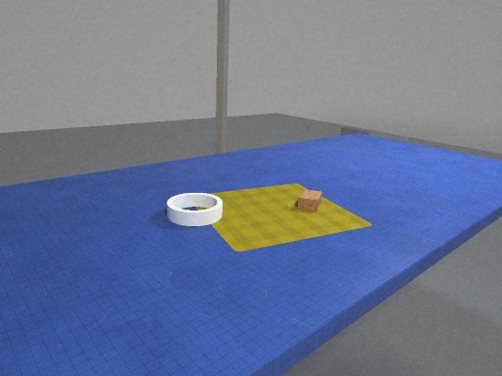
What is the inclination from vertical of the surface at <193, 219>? Roughly 0 degrees
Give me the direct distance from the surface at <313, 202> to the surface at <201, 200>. Roughly 0.203 m
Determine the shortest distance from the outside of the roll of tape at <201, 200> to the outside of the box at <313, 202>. Roughly 0.143 m
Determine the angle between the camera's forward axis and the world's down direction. Roughly 71 degrees
